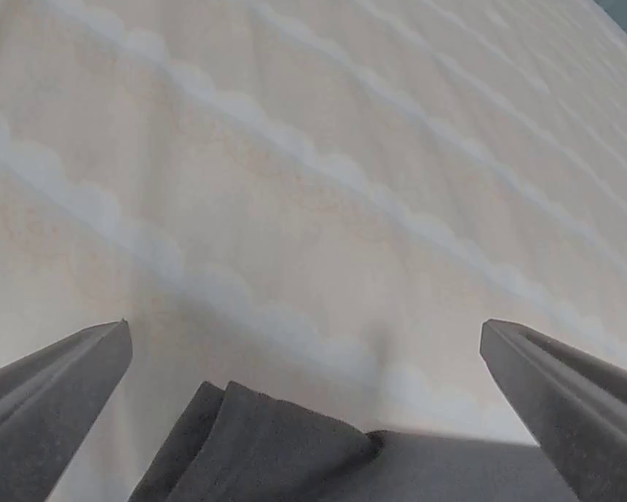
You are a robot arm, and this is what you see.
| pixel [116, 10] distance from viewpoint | 151 millimeters |
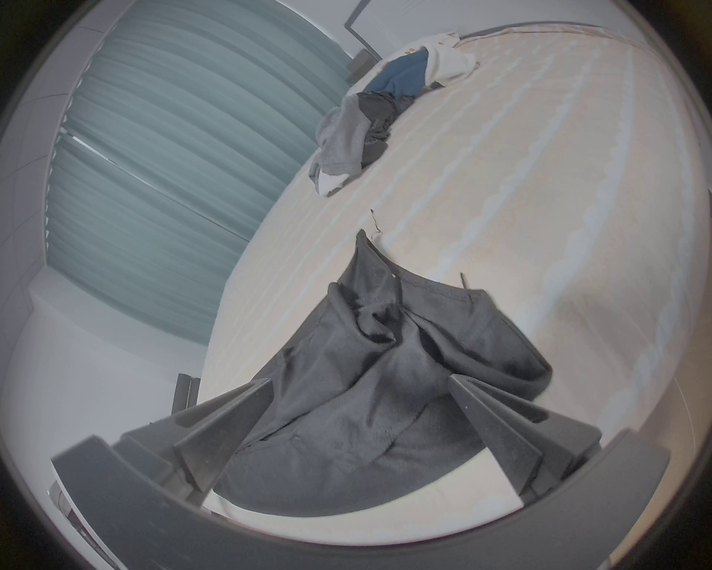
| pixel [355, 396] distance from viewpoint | 133 millimeters |
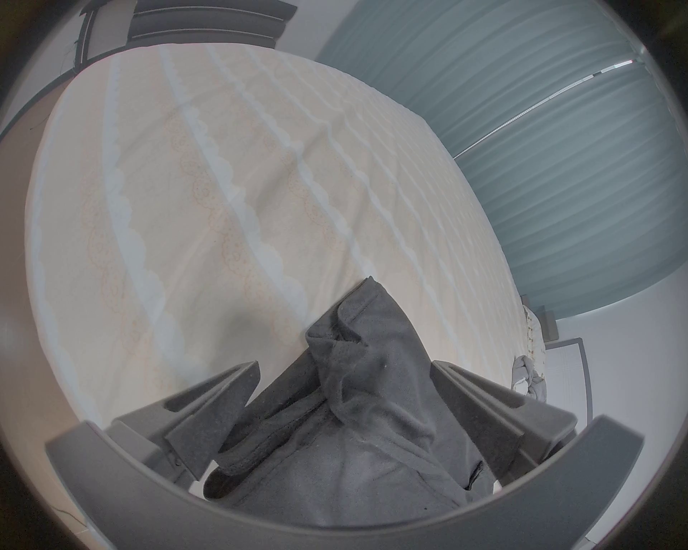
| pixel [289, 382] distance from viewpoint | 101 millimeters |
